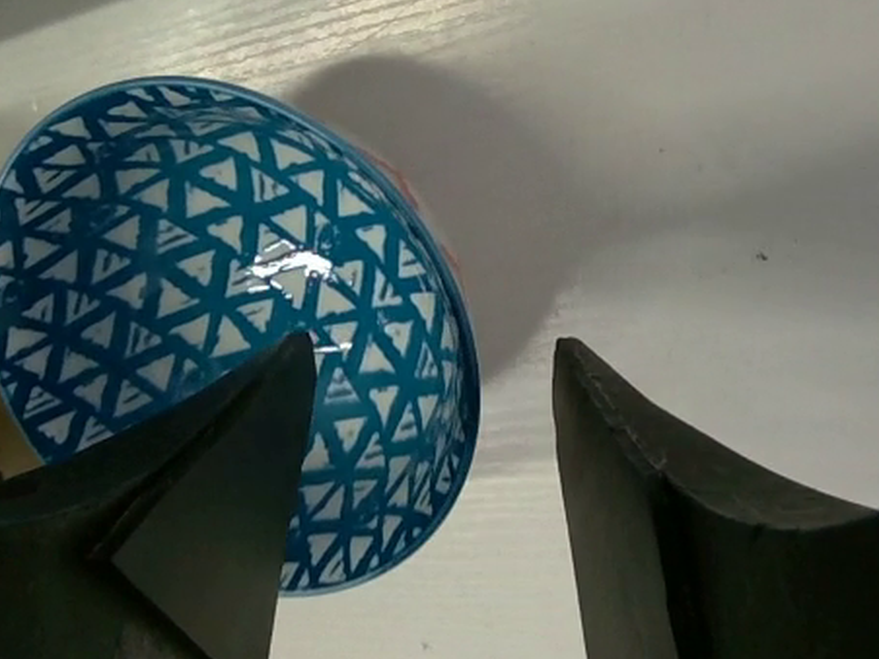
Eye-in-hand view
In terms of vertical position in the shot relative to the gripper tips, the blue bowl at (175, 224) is further up.
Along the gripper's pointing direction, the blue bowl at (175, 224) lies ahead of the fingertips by 5 cm.
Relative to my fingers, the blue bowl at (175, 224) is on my left.
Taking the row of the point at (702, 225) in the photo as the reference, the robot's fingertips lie below it.
